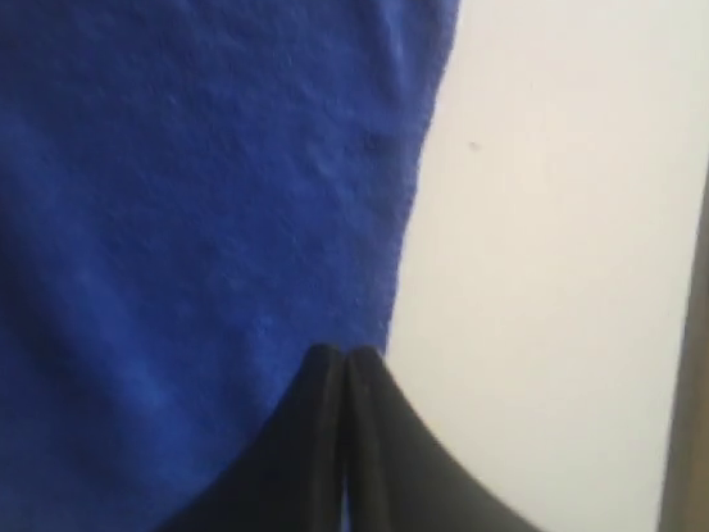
The towel @ (x=163, y=178) lies at a distance from point (x=199, y=453) of about 9.3 centimetres.
The depth of point (x=116, y=401) is 20.0 centimetres.
The distance between the lens and the towel @ (x=163, y=178) is 19.8 centimetres.
Point (x=273, y=440) sits 8.4 centimetres from the camera.
Going straight from point (x=116, y=401) to point (x=330, y=335) covers 7.4 centimetres.
In this image, the depth of point (x=199, y=453) is roughly 21.8 centimetres.
